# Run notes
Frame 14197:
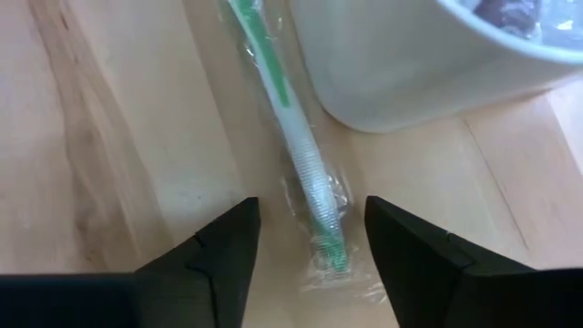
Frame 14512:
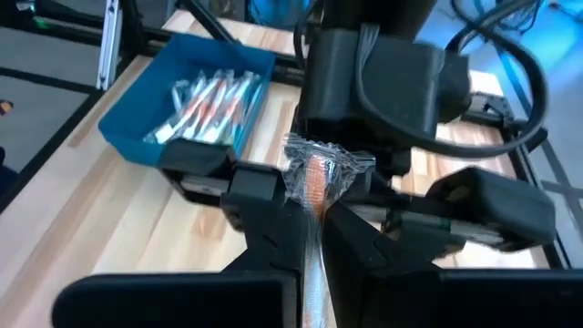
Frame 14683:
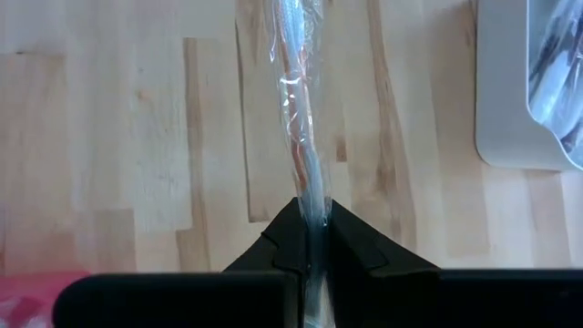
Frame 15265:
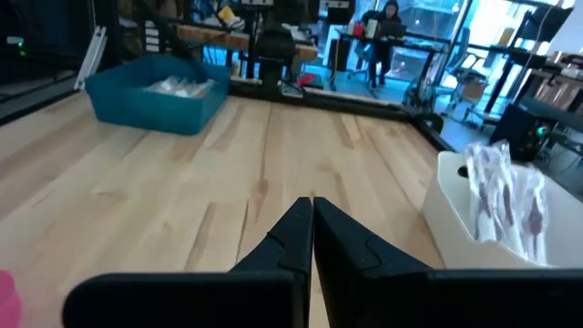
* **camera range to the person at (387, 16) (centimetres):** 383.0
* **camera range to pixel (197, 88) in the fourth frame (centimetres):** 58.8
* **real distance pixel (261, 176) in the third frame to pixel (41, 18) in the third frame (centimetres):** 20.8
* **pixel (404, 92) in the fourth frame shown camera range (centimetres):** 401.3
